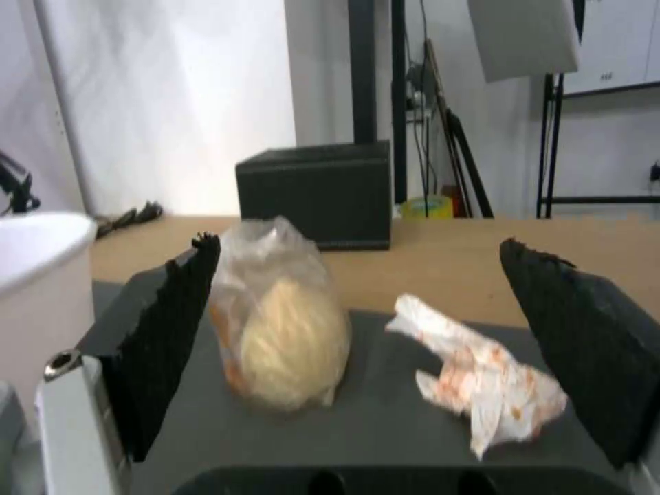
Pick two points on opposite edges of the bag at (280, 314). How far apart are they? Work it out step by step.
True size ≈ 8.9 cm
Endpoints: (215, 330), (338, 300)
Size in pixels = √((338 − 215)² + (330 − 300)²) = 127 px
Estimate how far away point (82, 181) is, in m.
0.80
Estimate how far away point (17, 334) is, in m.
0.18
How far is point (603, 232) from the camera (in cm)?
38.2
